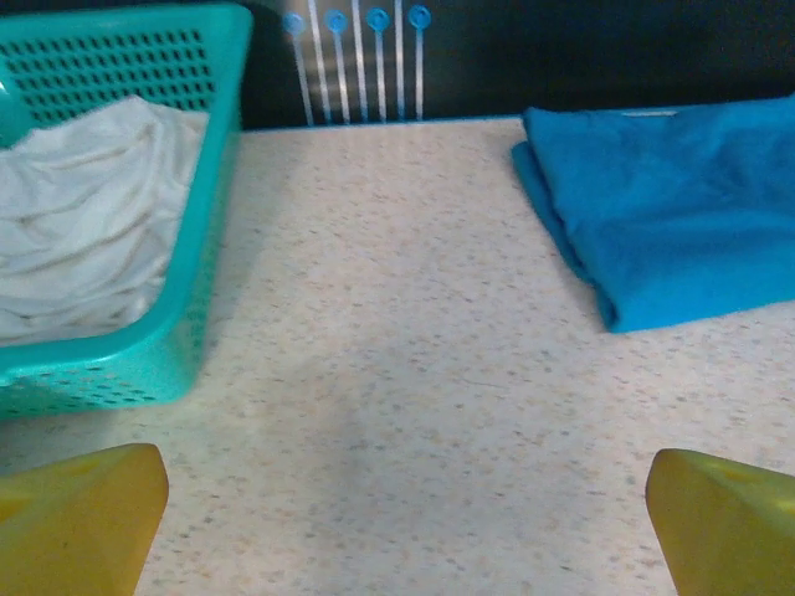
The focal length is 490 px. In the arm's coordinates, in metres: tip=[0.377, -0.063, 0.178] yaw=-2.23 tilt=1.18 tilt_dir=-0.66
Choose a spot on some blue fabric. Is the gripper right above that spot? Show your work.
Blue fabric: pixel (668, 210)
Where the gripper would land: below the picture
Gap right in the picture ≈ 0.185 m
Gap up in the picture ≈ 0.238 m
Picture right, in the arm's axes = (cos(yaw), sin(yaw)) = (cos(-2.23), sin(-2.23)) = (-0.612, -0.790)
Picture up, in the arm's axes = (-sin(yaw), cos(yaw)) = (0.790, -0.612)
Move = gap right × picture right + gap up × picture up = 0.185 × (-0.612, -0.790) + 0.238 × (0.790, -0.612) = (0.075, -0.292) m
Target = tip + move = (0.377, -0.063) + (0.075, -0.292) = (0.452, -0.355) m
Distance to move = √(0.075² + (-0.292)²) = 0.301 m
Lined up (within 0.02 m)? 0.301 ≥ 0.02, so no
